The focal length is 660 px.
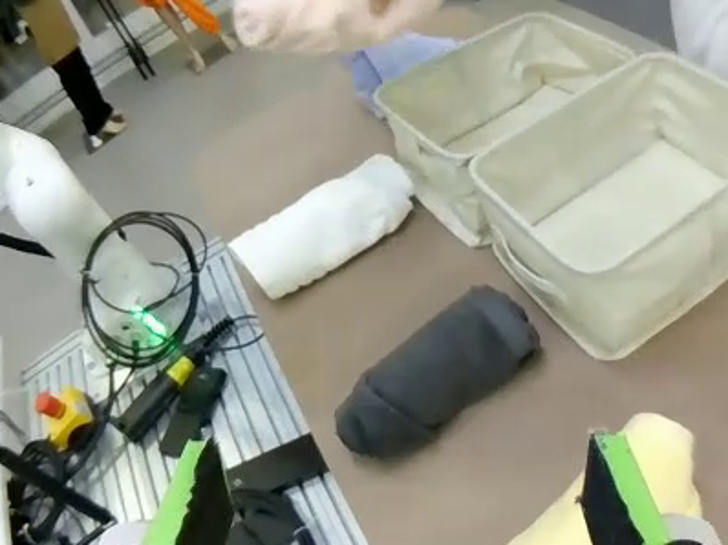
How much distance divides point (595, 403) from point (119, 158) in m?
3.264

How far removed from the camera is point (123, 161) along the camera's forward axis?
10.901ft

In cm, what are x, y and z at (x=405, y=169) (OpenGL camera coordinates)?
(5.5, 14.0, -88.8)

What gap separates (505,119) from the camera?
35.91 inches

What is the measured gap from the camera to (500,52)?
878mm

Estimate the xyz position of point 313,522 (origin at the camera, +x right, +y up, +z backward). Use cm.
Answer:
(-6.6, -31.3, -79.2)

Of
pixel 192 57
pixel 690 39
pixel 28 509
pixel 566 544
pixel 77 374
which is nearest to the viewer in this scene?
pixel 566 544

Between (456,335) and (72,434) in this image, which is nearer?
(456,335)

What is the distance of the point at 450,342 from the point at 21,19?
3.146 meters

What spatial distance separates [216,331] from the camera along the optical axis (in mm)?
1057

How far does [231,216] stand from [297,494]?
43.7cm

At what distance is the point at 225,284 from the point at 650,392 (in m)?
0.762

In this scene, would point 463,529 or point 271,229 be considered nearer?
point 463,529

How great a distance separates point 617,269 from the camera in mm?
524

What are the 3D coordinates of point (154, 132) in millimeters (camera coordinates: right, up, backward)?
(-1135, 744, -3404)

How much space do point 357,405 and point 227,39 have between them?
3.677 meters

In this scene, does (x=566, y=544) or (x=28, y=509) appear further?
(x=28, y=509)

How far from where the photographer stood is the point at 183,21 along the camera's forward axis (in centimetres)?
374.5

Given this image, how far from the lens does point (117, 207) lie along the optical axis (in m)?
3.006

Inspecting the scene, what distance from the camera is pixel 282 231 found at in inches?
31.67

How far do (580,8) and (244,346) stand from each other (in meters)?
2.406

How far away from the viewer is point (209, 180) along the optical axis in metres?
1.112

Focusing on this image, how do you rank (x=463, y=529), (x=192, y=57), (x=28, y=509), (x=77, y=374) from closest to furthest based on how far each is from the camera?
1. (x=463, y=529)
2. (x=28, y=509)
3. (x=77, y=374)
4. (x=192, y=57)
